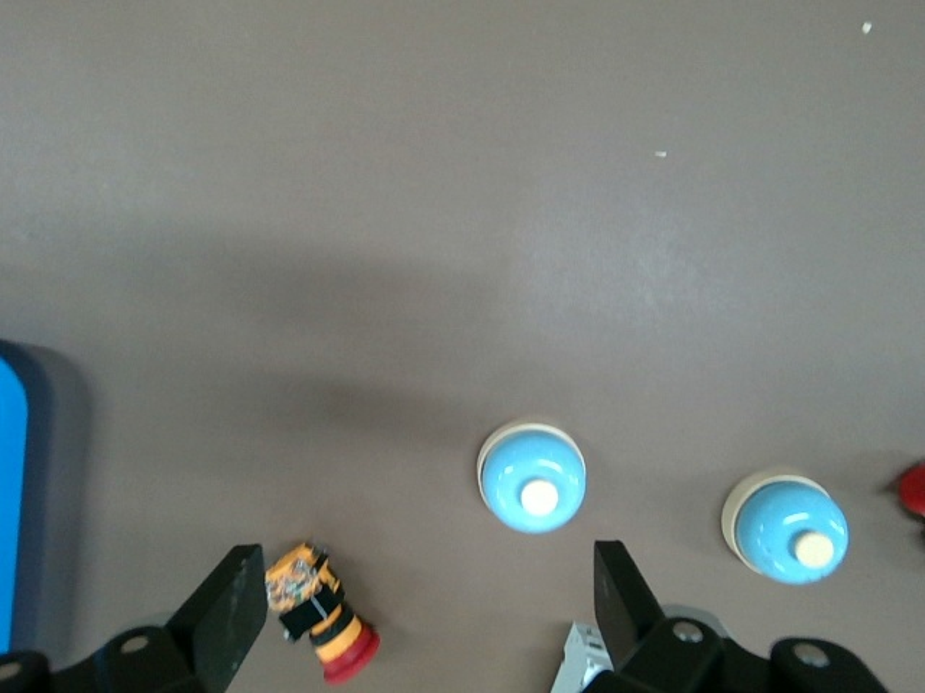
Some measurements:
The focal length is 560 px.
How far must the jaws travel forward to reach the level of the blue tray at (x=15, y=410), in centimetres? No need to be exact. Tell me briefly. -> The approach-axis offset between the TCP and the blue tray at (x=15, y=410) is 14 cm.
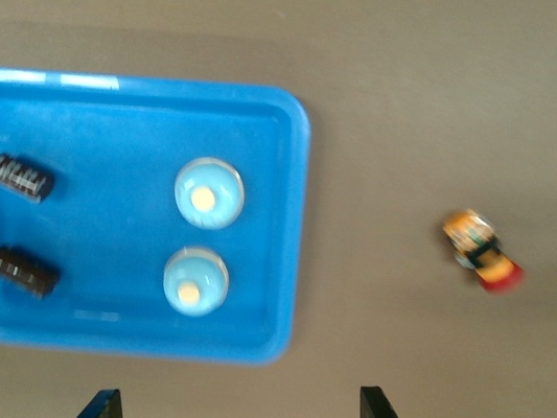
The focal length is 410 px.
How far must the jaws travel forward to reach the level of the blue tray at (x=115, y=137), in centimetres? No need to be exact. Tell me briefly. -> The approach-axis offset between the TCP and the blue tray at (x=115, y=137) is 24 cm.
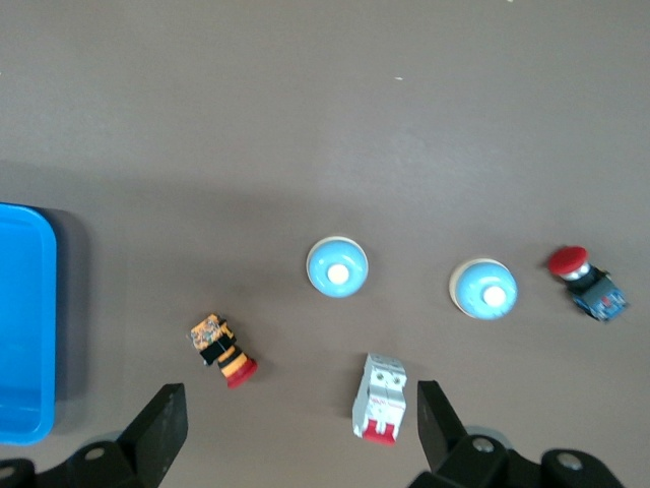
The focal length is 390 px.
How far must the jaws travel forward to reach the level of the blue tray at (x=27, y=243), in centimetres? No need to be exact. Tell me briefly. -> The approach-axis offset between the TCP and the blue tray at (x=27, y=243) is 26 cm.
